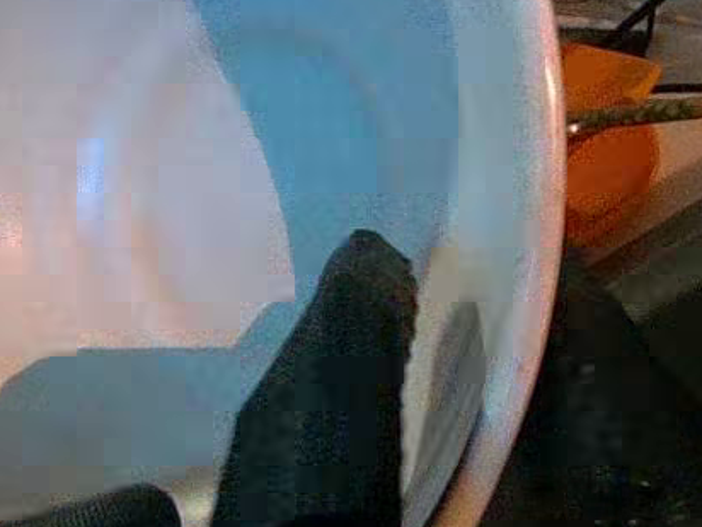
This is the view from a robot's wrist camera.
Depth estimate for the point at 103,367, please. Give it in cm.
14.3
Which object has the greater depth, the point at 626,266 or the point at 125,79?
point at 626,266
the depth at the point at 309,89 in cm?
12.6
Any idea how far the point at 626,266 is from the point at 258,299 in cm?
20.9
